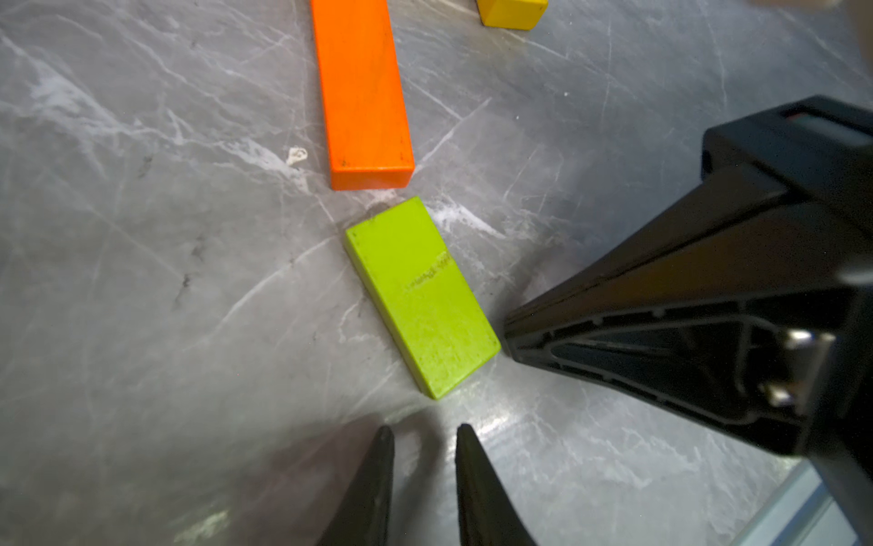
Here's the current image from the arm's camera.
Input: what's the forward distance to the orange block at pixel [362, 93] from the fingertips along the gripper's axis
No need to be exact. Don't use digits.
Output: Six centimetres.
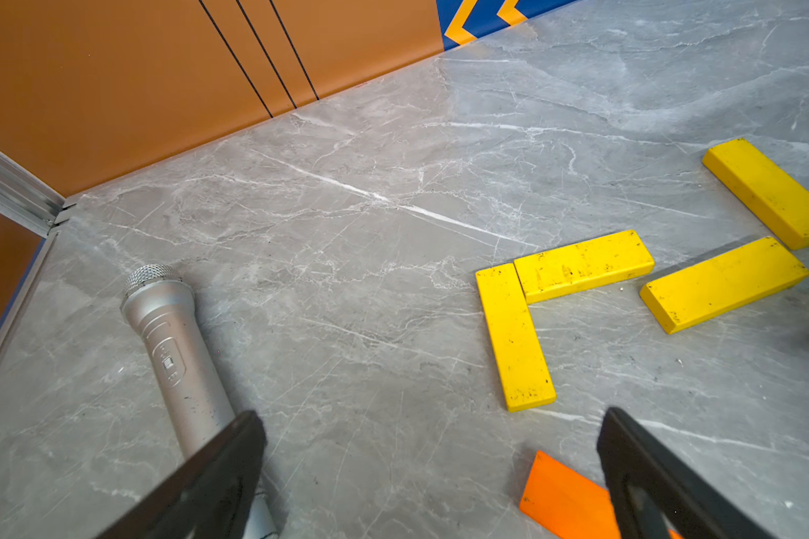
Input: what's the forward distance to the orange block from the fingertips along the gripper's axis
No need to be exact. Don't use digits.
Output: Four centimetres.
